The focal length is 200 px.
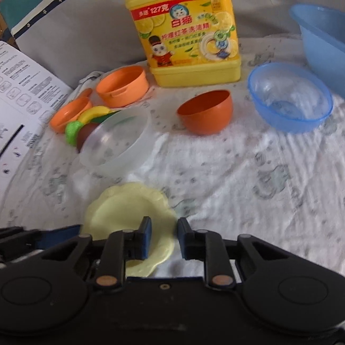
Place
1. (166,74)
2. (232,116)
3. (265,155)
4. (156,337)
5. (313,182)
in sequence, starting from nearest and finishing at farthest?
(156,337) < (313,182) < (265,155) < (232,116) < (166,74)

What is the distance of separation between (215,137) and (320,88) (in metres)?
0.16

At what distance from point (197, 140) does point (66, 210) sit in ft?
0.59

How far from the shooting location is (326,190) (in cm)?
15.1

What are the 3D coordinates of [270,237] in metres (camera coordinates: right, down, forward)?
(0.083, 0.054, 0.146)

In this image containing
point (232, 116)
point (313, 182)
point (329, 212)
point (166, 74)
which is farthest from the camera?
point (166, 74)

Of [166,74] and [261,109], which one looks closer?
[261,109]

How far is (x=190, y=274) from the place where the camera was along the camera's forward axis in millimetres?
145

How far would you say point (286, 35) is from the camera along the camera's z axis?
0.28 m

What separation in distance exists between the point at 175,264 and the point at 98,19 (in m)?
0.52

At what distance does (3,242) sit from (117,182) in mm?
140

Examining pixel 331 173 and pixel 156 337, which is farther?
pixel 331 173

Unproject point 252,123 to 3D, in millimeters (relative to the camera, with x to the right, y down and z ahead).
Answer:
(96, -58, 218)

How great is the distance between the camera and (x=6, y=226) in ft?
0.79

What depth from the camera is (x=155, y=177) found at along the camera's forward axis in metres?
0.21

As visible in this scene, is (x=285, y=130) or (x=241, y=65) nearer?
(x=285, y=130)

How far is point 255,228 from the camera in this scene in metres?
0.15

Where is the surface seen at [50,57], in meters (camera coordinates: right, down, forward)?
(-0.366, -0.354, 0.443)

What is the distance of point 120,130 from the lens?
10.10 inches

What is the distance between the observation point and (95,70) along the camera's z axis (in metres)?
0.46

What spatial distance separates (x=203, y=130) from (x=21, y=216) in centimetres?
29.8

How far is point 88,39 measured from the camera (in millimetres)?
390

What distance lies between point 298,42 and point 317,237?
362 millimetres
